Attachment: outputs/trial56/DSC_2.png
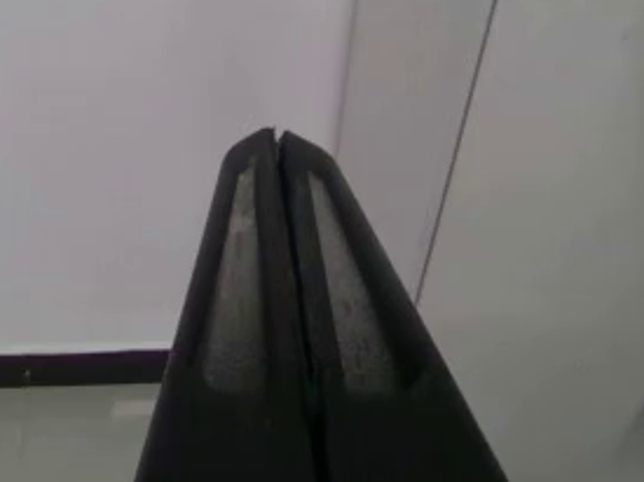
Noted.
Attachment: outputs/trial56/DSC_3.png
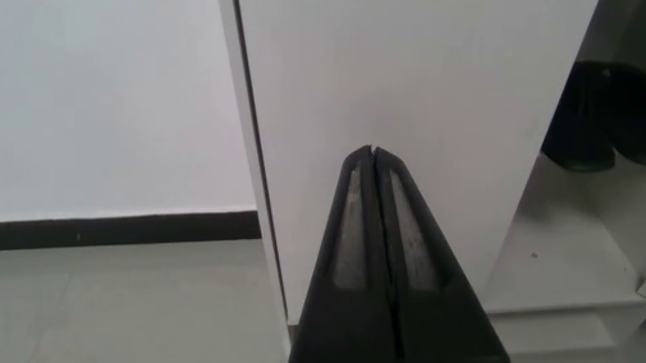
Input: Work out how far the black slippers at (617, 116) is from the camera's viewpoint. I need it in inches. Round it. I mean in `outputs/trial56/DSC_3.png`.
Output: 19 in
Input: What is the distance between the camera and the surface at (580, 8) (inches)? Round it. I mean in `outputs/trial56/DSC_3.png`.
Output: 11 in
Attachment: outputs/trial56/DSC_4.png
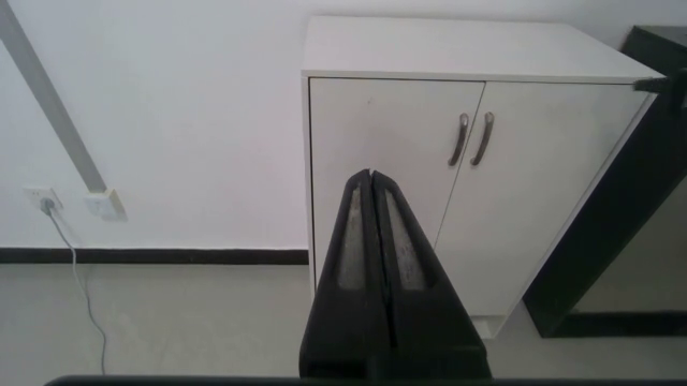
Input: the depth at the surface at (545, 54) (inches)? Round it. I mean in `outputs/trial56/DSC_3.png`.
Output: 12 in
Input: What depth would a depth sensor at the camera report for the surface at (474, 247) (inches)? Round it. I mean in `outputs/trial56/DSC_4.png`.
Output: 30 in
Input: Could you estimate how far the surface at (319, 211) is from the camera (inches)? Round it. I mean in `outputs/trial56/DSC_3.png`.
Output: 16 in
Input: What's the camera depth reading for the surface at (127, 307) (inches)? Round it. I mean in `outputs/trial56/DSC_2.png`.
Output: 40 in
